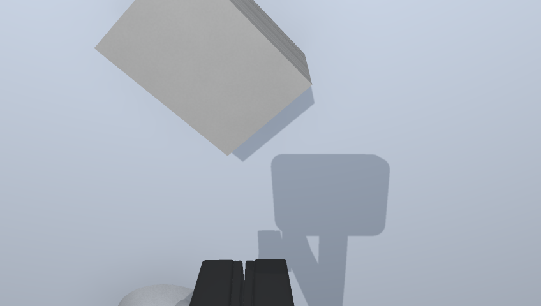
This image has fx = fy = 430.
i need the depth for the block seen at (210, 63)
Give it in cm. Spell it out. seventeen centimetres
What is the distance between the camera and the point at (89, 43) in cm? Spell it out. nineteen centimetres
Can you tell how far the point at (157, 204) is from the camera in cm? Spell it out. twenty-five centimetres
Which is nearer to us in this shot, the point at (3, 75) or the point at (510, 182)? the point at (3, 75)
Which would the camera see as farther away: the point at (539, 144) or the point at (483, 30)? the point at (539, 144)
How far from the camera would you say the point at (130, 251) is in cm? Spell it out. twenty-seven centimetres
